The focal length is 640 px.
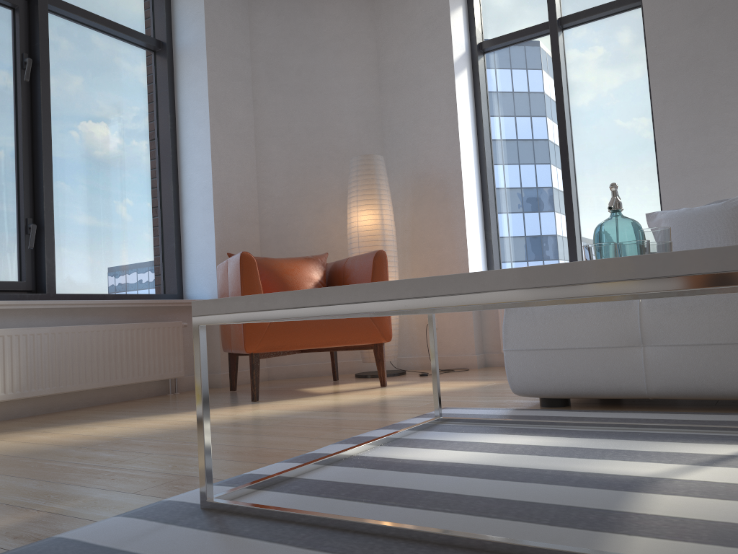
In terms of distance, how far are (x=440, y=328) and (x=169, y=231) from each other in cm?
207

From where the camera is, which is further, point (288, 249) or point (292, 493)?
point (288, 249)

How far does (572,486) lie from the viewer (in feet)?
4.33

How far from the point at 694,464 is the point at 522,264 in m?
3.49

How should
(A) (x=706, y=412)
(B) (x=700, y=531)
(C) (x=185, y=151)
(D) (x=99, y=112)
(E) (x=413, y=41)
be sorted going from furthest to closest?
(E) (x=413, y=41), (C) (x=185, y=151), (D) (x=99, y=112), (A) (x=706, y=412), (B) (x=700, y=531)

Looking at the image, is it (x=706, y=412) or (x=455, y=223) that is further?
(x=455, y=223)

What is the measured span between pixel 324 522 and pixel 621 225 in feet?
3.49

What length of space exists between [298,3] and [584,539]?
478cm

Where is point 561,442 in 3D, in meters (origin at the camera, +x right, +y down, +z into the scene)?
(0.53, 0.46, 1.76)

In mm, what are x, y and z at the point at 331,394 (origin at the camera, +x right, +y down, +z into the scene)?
(-200, 635, 3444)

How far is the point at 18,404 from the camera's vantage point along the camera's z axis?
330 centimetres

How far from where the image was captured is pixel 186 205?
4541 mm

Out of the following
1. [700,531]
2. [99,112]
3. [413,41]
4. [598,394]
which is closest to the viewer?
[700,531]

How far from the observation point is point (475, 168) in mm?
4857

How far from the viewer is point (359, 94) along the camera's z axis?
5.01 m

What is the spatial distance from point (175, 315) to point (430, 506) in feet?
10.8

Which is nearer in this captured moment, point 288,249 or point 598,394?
point 598,394

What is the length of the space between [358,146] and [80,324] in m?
2.42

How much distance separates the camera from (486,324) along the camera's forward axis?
4.67 metres

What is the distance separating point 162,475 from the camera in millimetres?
1733

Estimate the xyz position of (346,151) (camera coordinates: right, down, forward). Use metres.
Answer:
(-0.18, -0.97, 4.95)

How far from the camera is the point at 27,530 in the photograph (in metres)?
1.30

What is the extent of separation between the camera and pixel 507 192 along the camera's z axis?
16.2 ft
